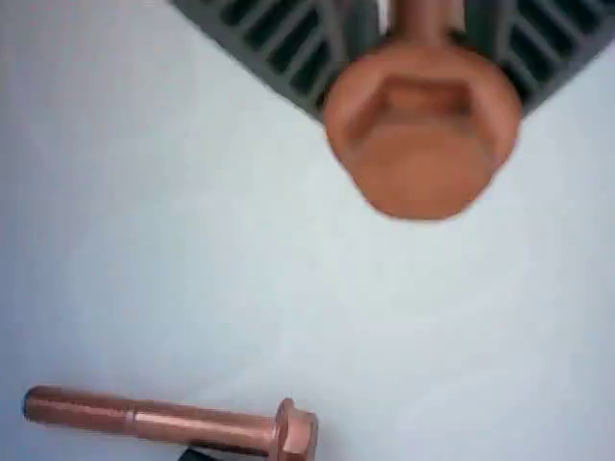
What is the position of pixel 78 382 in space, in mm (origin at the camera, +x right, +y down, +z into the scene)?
(-139, 100, 279)

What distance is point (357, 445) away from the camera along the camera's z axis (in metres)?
0.29

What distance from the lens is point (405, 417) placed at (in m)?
0.28

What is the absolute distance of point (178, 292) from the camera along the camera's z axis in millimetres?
265

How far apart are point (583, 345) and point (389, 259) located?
13.4 cm

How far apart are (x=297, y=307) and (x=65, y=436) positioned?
0.18 m

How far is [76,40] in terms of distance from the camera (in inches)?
9.22

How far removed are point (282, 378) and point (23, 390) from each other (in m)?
0.17

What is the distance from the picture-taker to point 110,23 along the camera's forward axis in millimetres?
232

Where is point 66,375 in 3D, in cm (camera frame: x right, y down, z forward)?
(-14.6, 9.5, 27.8)

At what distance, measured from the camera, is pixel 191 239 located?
0.26 metres

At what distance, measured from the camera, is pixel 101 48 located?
0.770 feet

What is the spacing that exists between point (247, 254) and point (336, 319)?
0.07 m

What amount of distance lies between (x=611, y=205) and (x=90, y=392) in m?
0.34

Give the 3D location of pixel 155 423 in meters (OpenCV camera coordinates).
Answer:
(-0.086, 0.120, 0.267)

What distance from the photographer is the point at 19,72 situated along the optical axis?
0.781 ft

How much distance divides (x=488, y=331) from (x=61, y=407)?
26.7cm

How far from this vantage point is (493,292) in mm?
264
